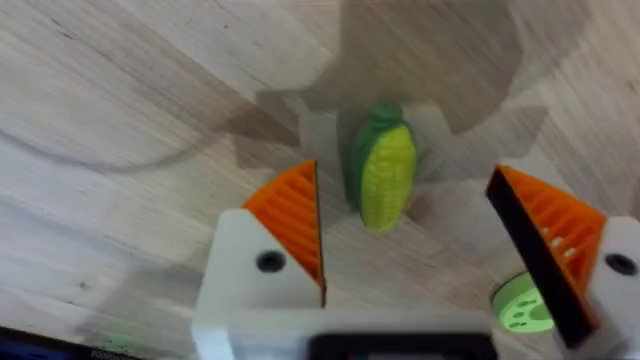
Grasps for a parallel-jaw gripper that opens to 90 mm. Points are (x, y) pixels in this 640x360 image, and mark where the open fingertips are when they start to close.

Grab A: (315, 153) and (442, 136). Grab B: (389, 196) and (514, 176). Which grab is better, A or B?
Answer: A

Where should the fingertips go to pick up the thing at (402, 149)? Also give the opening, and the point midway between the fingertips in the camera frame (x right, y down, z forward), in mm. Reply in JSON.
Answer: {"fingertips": [[333, 168], [422, 163]], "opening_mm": 53, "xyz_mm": [36, -10, 212]}

